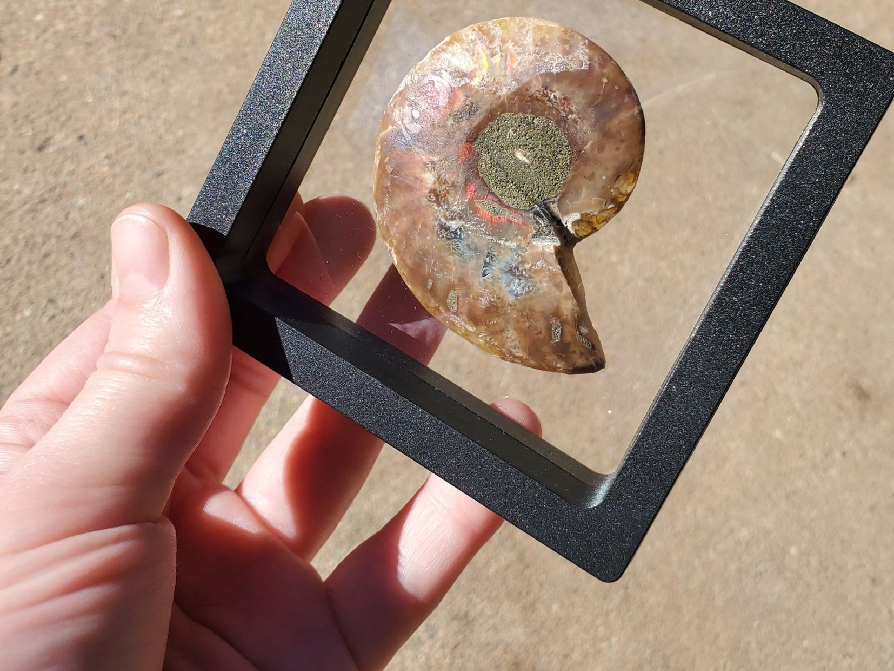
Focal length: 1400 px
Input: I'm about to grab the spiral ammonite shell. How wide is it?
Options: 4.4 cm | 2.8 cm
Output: 4.4 cm
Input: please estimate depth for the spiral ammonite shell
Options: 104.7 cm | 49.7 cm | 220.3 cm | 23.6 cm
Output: 23.6 cm
